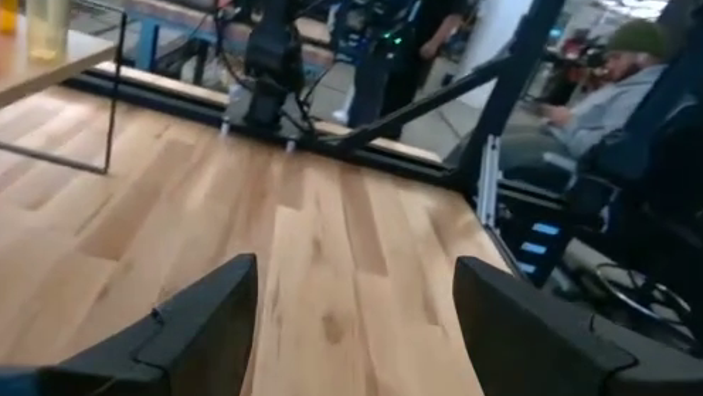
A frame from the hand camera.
From the camera's viewpoint, is pixel (196, 63) closer in than pixel (12, 286)? True or false?
false

depth from camera for pixel (57, 224)
Roughly 40.6 cm from the viewpoint.

distance from camera to pixel (652, 337)?
Approximately 241.1 cm.

Which of these two is further from the camera: pixel (415, 196), pixel (605, 297)?
Pixel (605, 297) is the farther one.

